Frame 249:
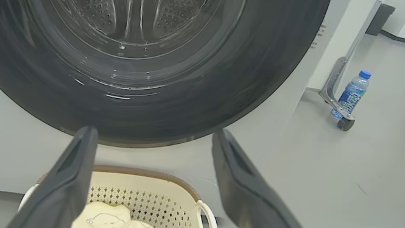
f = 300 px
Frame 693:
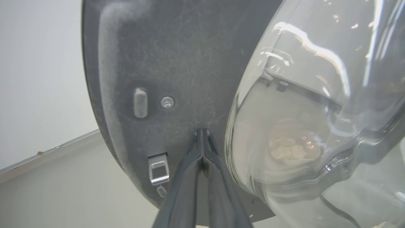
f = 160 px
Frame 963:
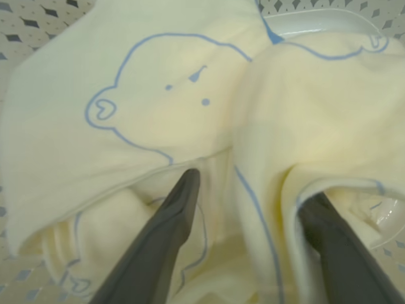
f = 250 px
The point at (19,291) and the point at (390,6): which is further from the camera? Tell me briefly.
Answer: It would be the point at (19,291).
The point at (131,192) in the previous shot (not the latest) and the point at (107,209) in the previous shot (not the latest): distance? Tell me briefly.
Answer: Best guess: 7.6cm.
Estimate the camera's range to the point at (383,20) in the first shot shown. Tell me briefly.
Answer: Its depth is about 297.2cm.
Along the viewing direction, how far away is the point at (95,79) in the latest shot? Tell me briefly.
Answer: 11.7cm or so.
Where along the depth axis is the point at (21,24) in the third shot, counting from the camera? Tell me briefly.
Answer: That's 12.3cm.
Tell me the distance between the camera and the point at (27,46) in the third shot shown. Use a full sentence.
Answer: The point at (27,46) in the third shot shown sits about 13.2cm away.
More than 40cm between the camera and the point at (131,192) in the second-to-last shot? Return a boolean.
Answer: True
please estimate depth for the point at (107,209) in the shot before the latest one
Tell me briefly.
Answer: 46.1cm or so.
